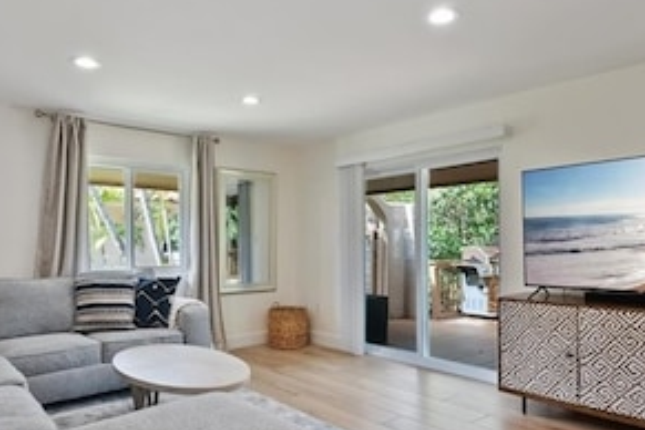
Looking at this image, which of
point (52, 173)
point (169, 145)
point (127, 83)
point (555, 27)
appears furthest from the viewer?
point (169, 145)

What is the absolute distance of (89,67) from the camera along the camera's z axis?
324 centimetres

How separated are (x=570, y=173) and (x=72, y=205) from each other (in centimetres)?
382

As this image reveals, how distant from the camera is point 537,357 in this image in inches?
125

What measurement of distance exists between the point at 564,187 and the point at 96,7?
2848mm

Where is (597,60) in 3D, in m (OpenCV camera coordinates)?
(1.66, -0.92, 3.20)

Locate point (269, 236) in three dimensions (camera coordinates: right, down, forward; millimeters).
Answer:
(-608, 266, 5763)

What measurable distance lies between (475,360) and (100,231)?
11.7 ft

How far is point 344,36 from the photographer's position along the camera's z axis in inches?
109

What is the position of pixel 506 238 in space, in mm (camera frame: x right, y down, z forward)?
(1396, 197, 3921)

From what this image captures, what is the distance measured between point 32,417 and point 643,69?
12.4 ft

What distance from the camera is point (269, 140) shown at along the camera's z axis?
565 cm

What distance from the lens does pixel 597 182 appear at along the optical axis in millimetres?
3147

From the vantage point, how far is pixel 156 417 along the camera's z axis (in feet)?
5.84

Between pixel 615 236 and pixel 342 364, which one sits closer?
pixel 615 236

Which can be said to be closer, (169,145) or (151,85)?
(151,85)

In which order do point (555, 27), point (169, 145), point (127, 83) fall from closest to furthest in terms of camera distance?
point (555, 27), point (127, 83), point (169, 145)

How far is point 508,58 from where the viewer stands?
314 cm

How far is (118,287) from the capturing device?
398cm

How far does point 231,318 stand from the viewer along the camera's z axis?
541 centimetres

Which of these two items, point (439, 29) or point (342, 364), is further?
point (342, 364)

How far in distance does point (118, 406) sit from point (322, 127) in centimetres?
302

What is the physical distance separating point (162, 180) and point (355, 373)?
105 inches
